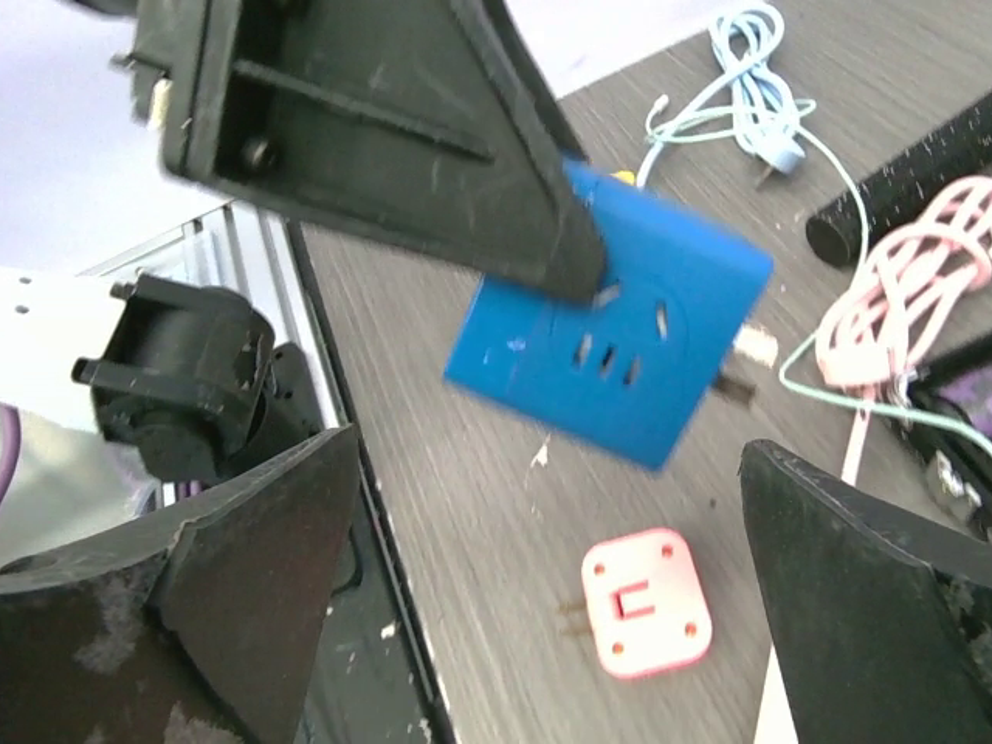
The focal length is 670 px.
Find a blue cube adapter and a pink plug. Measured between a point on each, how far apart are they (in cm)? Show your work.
Blue cube adapter: at (603, 368), depth ≈ 15.5 cm
Pink plug: at (650, 619), depth ≈ 32.3 cm
Difference in the image plane ≈ 12.4 cm
Depth difference = 32.3 − 15.5 = 16.8 cm
Distance = √(difference in the image plane² + depth difference²) = √(12.4² + 16.8²) = 20.9 cm
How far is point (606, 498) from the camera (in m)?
0.380
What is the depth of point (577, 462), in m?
0.396
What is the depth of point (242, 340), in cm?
34.0
